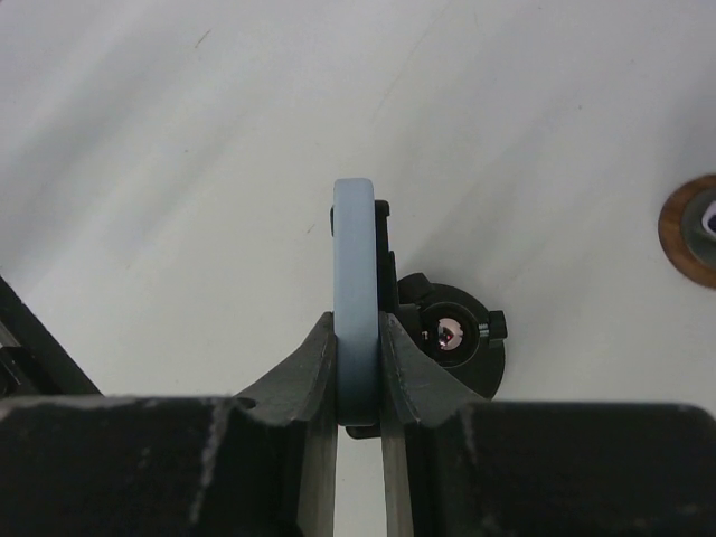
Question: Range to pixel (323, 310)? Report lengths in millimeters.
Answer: About 375 mm.

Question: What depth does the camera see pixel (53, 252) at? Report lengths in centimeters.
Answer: About 42.8 cm.

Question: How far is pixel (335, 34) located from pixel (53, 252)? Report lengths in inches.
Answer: About 13.8 in.

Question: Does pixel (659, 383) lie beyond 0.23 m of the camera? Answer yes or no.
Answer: Yes.

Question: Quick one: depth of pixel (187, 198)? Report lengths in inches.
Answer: About 16.3 in.

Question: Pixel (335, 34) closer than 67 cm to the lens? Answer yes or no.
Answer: Yes.

